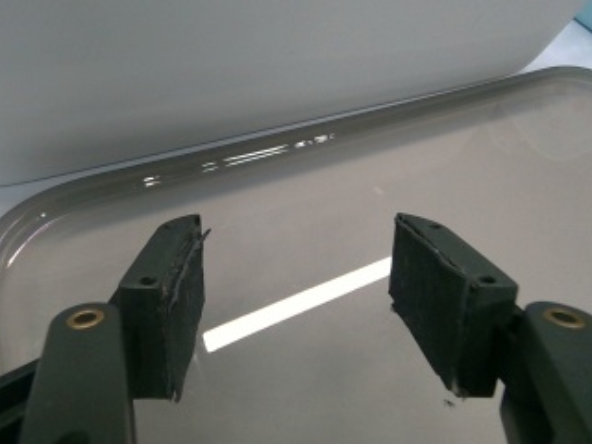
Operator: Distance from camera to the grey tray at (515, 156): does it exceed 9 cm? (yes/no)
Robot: yes
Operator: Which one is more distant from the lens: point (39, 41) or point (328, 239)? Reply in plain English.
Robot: Of point (39, 41) and point (328, 239), the one sitting further away is point (328, 239).
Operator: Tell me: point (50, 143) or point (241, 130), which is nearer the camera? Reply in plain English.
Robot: Comparing point (50, 143) with point (241, 130), the nearer to the camera is point (50, 143).
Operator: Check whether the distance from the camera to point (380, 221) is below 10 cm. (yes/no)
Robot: no
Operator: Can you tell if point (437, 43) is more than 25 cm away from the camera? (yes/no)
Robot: no
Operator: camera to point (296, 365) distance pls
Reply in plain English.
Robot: Point (296, 365) appears at a camera distance of 11.8 cm.
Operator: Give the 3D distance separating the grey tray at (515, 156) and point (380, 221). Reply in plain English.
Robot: The distance from the grey tray at (515, 156) to point (380, 221) is 8.2 cm.
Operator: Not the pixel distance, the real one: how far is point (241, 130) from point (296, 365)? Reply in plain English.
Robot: The actual distance between point (241, 130) and point (296, 365) is close to 8.8 cm.
